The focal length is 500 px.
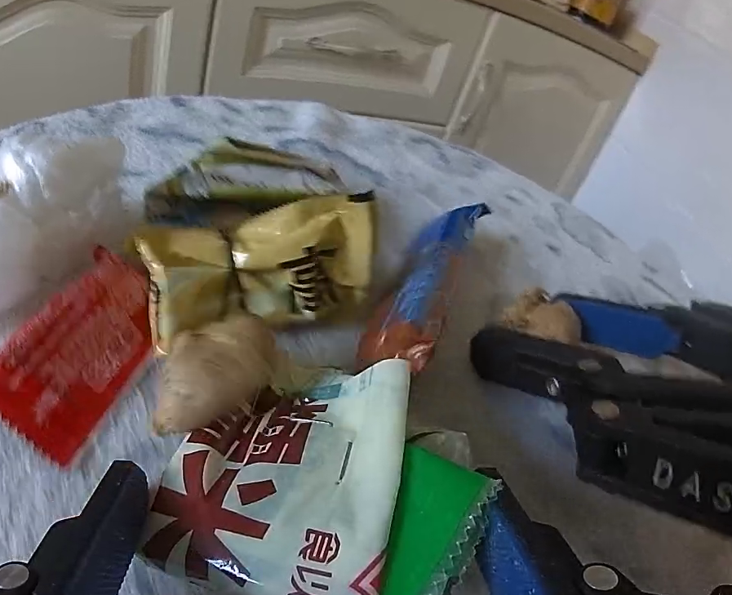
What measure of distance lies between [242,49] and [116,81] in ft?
0.539

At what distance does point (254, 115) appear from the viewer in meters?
0.267

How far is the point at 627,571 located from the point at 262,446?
12.6cm

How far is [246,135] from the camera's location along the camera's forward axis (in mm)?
249

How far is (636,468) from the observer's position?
99 millimetres

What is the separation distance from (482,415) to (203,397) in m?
0.092

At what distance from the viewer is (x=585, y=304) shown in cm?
19.3

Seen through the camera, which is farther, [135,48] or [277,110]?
[135,48]

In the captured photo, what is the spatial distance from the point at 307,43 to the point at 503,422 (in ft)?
1.959

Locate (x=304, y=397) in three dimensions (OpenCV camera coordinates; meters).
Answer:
(-0.015, 0.024, 0.121)

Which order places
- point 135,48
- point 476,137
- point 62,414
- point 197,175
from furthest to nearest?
point 476,137
point 135,48
point 197,175
point 62,414

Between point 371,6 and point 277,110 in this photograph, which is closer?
point 277,110

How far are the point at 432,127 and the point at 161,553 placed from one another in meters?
0.789

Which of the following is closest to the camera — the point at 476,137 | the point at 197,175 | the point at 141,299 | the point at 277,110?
the point at 141,299

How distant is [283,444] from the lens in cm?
10.8

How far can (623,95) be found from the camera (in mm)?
880

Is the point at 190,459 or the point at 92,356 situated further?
the point at 92,356

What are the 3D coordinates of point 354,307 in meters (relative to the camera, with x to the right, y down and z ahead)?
(-0.004, 0.003, 0.169)

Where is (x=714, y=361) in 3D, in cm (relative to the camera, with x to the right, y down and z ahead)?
(12.6, 2.0, 15.1)

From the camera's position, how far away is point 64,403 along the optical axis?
0.117m

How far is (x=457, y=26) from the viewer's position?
2.188 feet

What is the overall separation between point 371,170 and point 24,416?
197 millimetres

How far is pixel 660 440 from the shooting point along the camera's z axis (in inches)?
3.73
